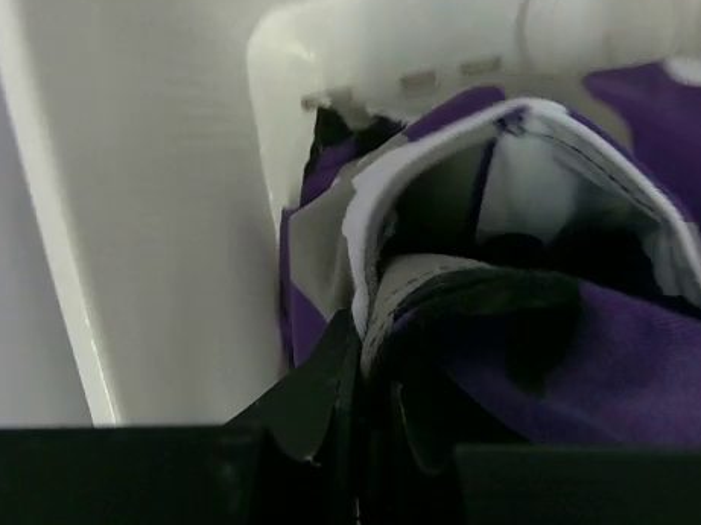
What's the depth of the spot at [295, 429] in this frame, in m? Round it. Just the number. 0.08
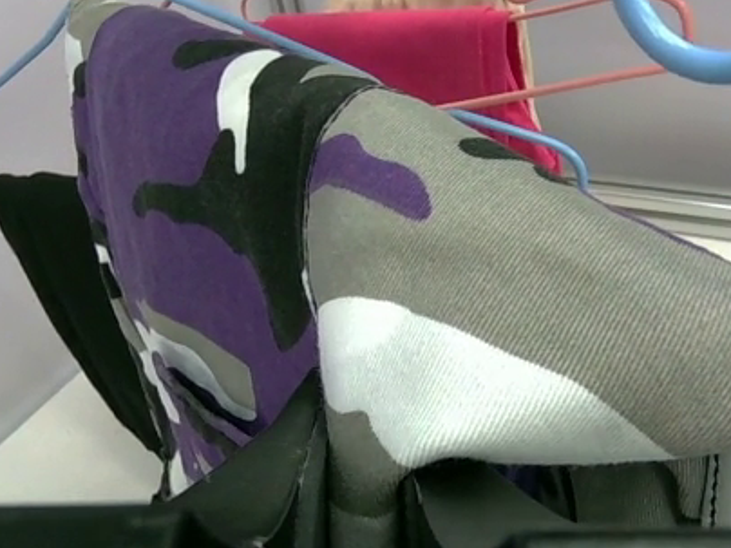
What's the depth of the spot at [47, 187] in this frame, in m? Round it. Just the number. 0.41
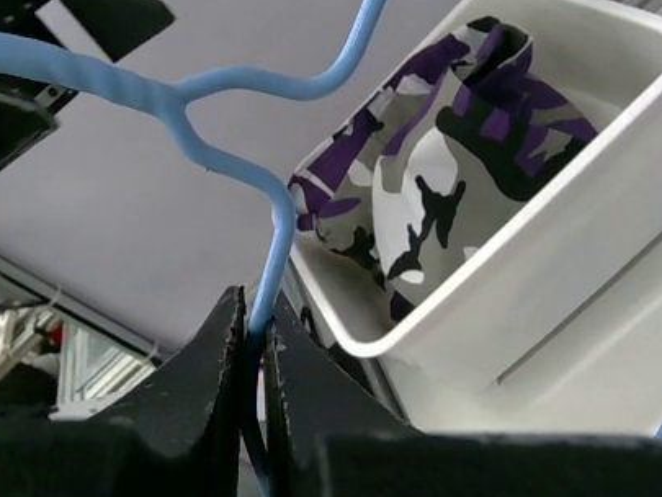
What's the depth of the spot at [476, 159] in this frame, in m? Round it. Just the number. 0.50
